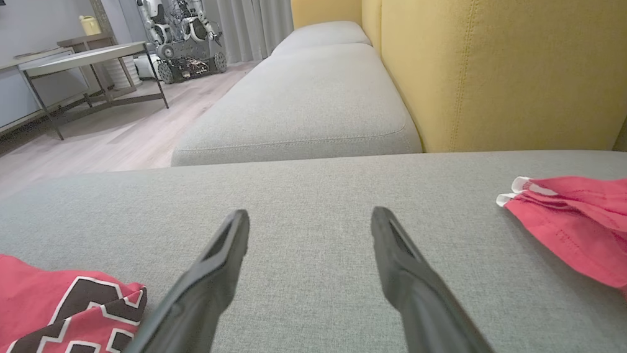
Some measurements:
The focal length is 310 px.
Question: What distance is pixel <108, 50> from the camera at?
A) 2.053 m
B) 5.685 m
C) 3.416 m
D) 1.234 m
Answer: A) 2.053 m

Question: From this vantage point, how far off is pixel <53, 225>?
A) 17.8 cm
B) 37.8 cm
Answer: B) 37.8 cm

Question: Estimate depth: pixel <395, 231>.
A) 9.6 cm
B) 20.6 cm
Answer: A) 9.6 cm

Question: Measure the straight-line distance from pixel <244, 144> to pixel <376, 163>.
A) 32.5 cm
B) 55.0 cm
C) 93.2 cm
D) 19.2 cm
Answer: A) 32.5 cm

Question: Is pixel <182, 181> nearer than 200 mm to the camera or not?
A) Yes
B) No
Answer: B) No

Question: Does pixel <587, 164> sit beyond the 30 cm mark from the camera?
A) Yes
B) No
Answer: A) Yes

